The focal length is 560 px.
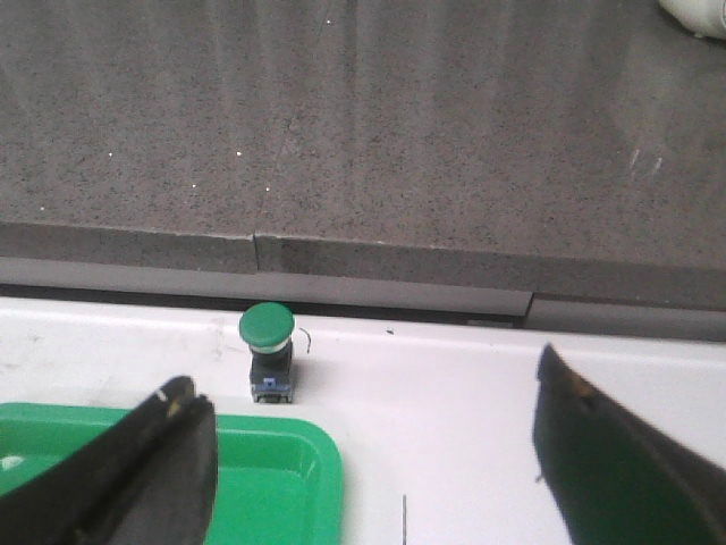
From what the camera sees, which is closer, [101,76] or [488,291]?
[488,291]

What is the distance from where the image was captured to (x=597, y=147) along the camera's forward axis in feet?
1.74

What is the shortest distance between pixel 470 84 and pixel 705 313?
325mm

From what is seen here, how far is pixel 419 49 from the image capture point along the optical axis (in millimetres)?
678

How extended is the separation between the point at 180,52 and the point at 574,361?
0.53 m

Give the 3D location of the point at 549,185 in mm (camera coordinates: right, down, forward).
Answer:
(163, -63, 482)

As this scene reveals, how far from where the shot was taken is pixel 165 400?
0.10 m

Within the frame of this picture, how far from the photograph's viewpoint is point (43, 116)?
21.10 inches

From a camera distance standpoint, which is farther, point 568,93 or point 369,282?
point 568,93

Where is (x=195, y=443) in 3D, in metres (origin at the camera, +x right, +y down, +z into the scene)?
(-0.031, 0.035, 0.106)

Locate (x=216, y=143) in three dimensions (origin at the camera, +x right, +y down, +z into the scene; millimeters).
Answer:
(-131, -106, 513)

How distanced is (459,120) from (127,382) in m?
0.38

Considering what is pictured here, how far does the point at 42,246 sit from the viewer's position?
0.44m

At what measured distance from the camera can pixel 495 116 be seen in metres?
0.56

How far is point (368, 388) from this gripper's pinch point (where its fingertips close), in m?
0.33

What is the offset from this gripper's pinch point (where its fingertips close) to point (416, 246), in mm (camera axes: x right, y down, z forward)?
(40, -41, 303)

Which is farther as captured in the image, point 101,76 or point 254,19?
point 254,19

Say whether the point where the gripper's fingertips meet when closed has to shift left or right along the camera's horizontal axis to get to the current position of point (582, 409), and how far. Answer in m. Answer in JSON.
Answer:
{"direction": "right", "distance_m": 0.034}

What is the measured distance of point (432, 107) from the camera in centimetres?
57.6

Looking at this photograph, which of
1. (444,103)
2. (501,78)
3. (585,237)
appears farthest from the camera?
(501,78)

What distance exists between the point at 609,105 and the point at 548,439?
570 millimetres

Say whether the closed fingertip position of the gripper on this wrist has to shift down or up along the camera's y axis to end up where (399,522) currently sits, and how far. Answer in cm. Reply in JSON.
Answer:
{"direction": "down", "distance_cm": 13.9}

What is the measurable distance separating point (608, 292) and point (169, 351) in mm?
352

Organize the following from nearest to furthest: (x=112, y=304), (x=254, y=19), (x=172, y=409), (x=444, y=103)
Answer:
(x=172, y=409) → (x=112, y=304) → (x=444, y=103) → (x=254, y=19)

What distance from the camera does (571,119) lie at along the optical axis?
22.24 inches

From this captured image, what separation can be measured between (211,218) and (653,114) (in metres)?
0.46

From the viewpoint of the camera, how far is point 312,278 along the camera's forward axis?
0.46 m
